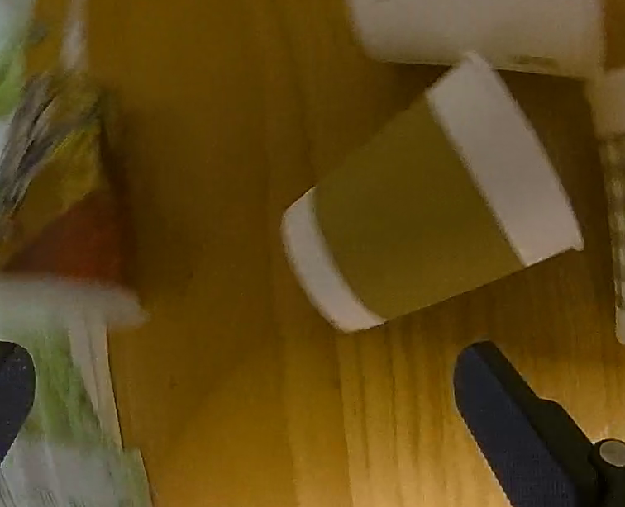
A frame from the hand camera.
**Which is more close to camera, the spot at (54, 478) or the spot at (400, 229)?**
The closer one is the spot at (400, 229).

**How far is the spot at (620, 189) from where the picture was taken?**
The depth is 13.4 centimeters.

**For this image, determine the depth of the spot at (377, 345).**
It's 20.3 centimeters away.

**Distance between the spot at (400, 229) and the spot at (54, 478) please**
Straight line: 25.6 centimeters.

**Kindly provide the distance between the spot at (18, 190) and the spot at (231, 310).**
Looks like 10.7 centimeters.

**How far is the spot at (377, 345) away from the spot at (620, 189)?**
Estimated: 11.1 centimeters.

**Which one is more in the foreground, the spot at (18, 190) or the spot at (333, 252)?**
Pretty sure it's the spot at (333, 252).

